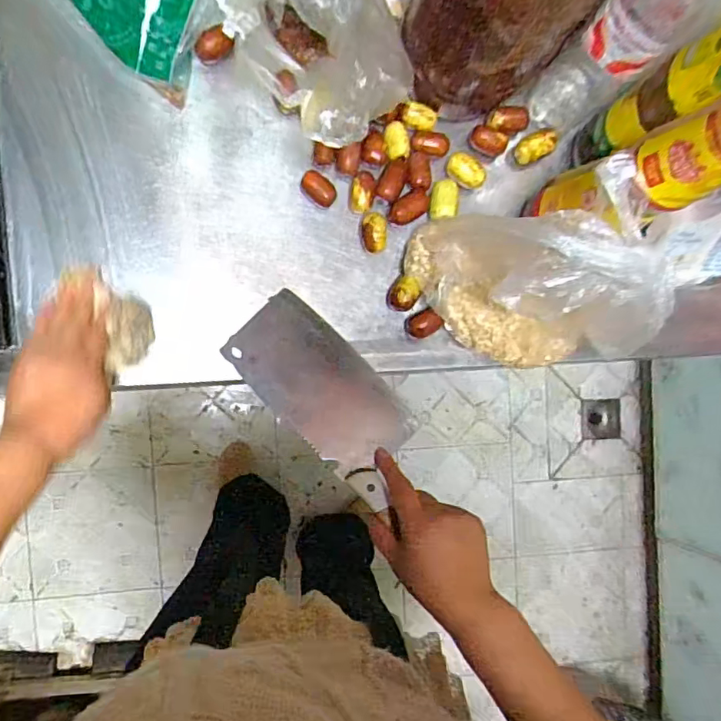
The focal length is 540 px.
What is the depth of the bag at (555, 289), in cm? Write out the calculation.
Opposite edges: (405, 274), (671, 269)
True size ≈ 23.4 cm
Size in the image = √((671 − 405)² + (274 − 269)²) = 266 px
Distance = focal length × true size / size in the image = 540 × 23.4 / 266 = 47.5 cm
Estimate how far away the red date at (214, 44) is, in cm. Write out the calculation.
Opposite edges: (198, 59), (226, 34)
True size ≈ 3.6 cm
Size in the image = √((226 − 198)² + (59 − 34)²) = 38 px
Distance = focal length × true size / size in the image = 540 × 3.6 / 38 = 51.2 cm
